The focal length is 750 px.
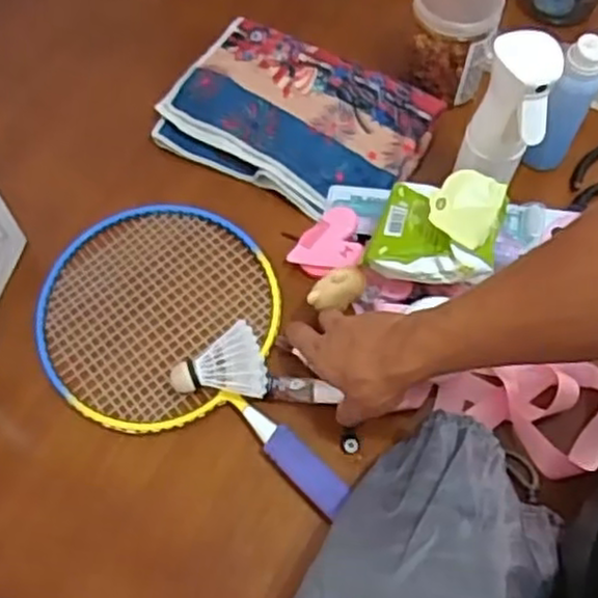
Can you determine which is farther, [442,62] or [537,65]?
[442,62]

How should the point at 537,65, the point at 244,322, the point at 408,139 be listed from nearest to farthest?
the point at 537,65 → the point at 244,322 → the point at 408,139

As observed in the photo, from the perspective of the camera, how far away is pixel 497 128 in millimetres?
637

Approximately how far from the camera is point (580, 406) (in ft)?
2.14

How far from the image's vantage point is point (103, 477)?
2.081ft

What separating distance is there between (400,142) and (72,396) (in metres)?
0.40

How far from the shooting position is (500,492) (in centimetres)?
52.7

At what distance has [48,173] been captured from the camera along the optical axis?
0.78m

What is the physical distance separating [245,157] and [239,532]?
0.36m

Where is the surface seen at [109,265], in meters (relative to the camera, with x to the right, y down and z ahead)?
(-0.183, -0.033, 0.715)

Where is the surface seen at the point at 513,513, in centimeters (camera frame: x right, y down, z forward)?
(14.4, 14.4, 51.7)

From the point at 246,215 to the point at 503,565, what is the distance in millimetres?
404

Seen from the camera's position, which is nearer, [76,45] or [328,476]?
[328,476]

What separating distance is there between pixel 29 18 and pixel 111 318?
1.244 feet

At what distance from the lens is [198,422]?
650 mm

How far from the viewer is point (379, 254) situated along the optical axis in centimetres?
64.9

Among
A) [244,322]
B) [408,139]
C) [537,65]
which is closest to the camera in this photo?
[537,65]

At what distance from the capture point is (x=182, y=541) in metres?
0.60

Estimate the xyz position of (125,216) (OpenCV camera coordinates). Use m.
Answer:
(-0.173, -0.082, 0.737)

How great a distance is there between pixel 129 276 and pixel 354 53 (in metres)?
0.37

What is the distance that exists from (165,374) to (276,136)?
0.27 metres

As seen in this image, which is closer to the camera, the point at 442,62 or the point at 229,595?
the point at 229,595

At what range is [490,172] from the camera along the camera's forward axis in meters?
0.68
